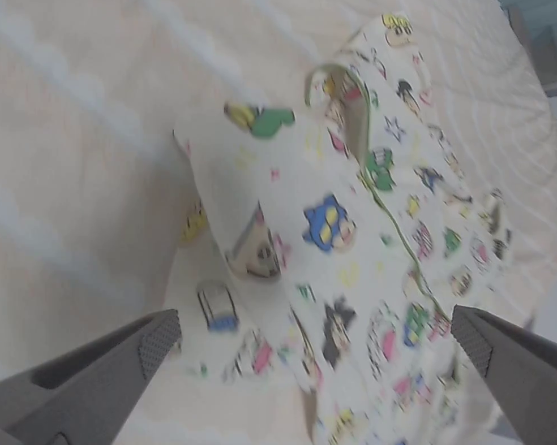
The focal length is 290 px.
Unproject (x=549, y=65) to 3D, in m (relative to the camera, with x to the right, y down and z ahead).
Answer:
(1.297, -0.703, 0.907)

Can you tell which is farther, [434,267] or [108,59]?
[434,267]

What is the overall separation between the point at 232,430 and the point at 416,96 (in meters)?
0.361

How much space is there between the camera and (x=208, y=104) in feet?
0.588

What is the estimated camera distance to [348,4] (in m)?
0.246

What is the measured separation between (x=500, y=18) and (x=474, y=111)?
740mm

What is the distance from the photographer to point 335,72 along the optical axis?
21.3cm

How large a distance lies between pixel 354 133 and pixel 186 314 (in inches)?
7.31

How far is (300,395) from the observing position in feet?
0.738

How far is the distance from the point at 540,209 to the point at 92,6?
0.860 metres

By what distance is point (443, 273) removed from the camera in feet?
1.102

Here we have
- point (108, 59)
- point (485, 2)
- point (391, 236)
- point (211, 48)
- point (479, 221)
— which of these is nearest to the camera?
point (108, 59)

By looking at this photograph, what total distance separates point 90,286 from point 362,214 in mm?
199

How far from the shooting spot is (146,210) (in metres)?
0.162

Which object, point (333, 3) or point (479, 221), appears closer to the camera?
point (333, 3)

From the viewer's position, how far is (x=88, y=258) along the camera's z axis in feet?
0.475

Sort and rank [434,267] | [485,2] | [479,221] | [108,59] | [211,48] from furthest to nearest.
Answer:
[485,2] → [479,221] → [434,267] → [211,48] → [108,59]

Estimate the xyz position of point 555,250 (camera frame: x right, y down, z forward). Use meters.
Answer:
(0.695, 0.105, 0.560)

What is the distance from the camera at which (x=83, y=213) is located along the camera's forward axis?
0.143 meters

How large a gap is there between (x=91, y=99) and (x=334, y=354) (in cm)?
24.7

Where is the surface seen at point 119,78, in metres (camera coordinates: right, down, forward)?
(-0.095, -0.079, 0.147)

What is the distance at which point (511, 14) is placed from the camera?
931 mm

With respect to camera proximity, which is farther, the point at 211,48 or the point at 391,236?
the point at 391,236
